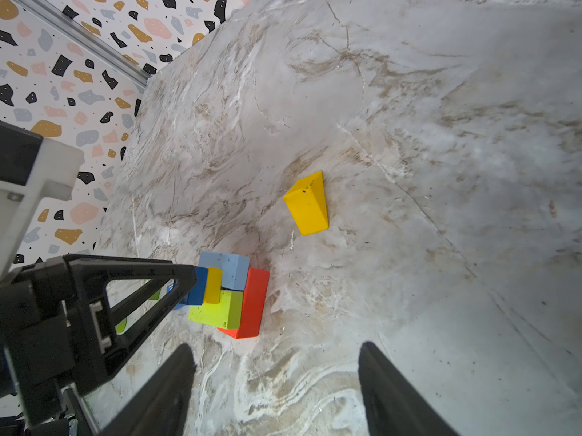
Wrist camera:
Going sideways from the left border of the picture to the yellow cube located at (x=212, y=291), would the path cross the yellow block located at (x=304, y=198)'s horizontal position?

No.

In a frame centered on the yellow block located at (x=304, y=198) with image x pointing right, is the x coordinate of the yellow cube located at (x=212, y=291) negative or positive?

Negative.

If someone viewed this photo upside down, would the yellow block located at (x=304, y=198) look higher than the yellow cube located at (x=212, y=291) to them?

No.

